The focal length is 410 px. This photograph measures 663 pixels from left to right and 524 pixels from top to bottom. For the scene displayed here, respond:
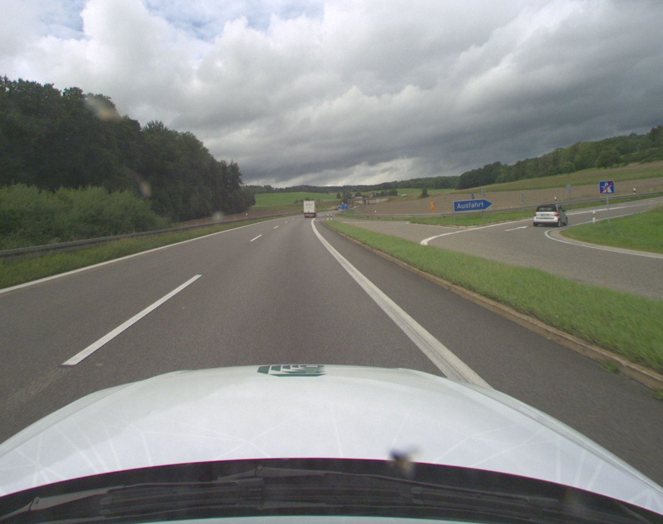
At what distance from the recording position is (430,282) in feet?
29.1

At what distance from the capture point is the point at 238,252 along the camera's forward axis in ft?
51.3

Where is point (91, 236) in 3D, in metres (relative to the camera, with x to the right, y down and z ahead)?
(-9.91, -0.99, 15.77)

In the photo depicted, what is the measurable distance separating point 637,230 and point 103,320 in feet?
75.7

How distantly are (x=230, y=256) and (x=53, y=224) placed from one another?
20.1 ft

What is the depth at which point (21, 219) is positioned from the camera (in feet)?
37.8

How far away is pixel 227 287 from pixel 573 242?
15.4 metres

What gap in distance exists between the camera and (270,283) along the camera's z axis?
8.85 meters

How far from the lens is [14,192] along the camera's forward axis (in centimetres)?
1235

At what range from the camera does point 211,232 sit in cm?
3017

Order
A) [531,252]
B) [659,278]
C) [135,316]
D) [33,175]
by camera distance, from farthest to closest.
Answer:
[33,175], [531,252], [659,278], [135,316]

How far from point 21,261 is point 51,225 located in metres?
4.86

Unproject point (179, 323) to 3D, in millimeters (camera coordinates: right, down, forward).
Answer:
(-2181, 853, 5731)

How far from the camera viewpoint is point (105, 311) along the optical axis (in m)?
6.24

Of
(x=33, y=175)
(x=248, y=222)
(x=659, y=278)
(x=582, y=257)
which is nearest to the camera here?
(x=659, y=278)

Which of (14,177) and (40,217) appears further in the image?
(14,177)

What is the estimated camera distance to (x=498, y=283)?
7.25 m

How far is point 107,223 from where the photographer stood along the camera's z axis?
16411 mm

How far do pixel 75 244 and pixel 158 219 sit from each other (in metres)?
9.42

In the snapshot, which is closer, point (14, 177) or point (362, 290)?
point (362, 290)

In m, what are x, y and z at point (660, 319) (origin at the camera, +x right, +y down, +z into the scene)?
(3.35, 0.55, 4.76)

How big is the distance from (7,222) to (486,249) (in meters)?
15.8

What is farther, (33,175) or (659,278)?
(33,175)
